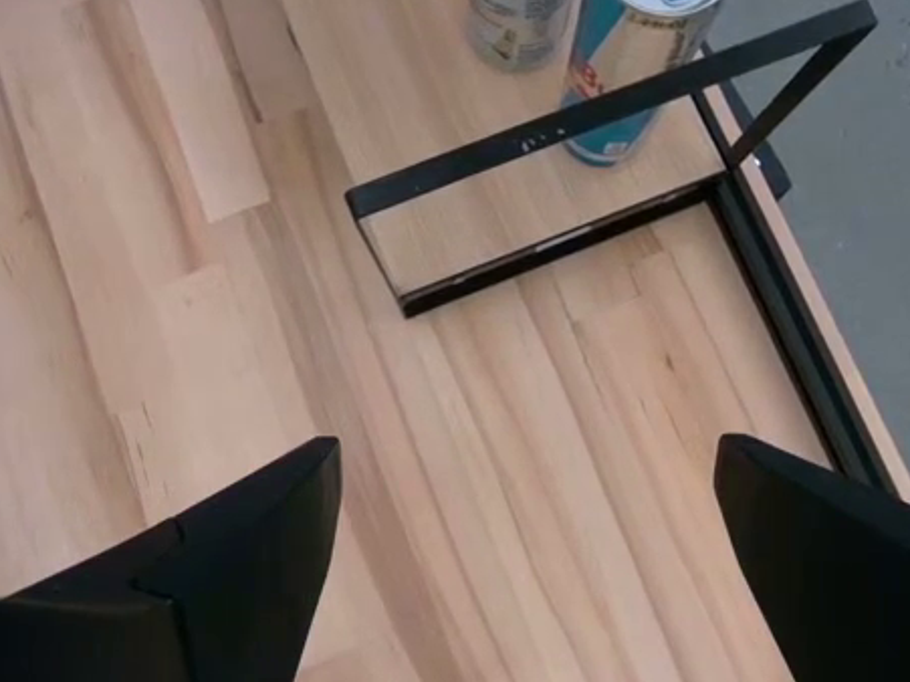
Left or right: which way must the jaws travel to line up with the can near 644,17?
right
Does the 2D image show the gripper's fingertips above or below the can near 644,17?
below
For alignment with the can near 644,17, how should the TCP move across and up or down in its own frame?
right 2.0 in and up 3.3 in
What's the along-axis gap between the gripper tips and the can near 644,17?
6.6 in
